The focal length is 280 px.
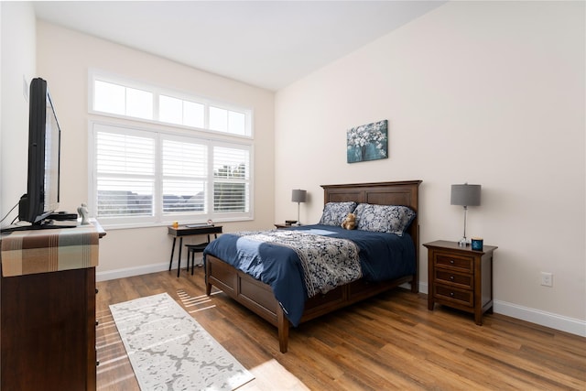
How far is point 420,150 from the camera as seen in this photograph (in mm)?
3424

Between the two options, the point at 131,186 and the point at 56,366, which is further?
the point at 131,186

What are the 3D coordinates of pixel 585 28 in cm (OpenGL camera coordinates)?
(247, 140, -233)

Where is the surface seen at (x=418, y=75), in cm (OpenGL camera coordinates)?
(157, 149, -344)

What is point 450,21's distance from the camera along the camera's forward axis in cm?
314

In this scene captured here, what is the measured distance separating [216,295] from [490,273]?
296cm

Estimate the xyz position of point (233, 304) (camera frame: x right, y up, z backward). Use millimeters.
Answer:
(-646, -1174, -2979)

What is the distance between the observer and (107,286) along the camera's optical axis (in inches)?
140

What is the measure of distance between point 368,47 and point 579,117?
2.58 metres

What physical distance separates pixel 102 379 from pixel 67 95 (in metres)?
3.49

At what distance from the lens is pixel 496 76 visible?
2.80 meters

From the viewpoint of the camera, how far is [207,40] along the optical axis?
3.86 metres

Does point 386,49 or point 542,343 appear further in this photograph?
point 386,49

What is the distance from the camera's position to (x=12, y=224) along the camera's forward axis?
1.46 m

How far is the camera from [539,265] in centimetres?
257

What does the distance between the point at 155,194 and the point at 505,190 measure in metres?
4.52

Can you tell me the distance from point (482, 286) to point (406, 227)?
3.20 ft

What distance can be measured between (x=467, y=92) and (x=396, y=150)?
1.00 m

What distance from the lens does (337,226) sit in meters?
3.86

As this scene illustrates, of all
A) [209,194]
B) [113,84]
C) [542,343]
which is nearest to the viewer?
[542,343]

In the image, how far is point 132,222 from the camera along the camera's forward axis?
4.05 metres

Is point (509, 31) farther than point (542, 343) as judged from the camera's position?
Yes

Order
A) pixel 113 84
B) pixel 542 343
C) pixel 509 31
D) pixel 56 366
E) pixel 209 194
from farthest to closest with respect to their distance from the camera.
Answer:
pixel 209 194
pixel 113 84
pixel 509 31
pixel 542 343
pixel 56 366
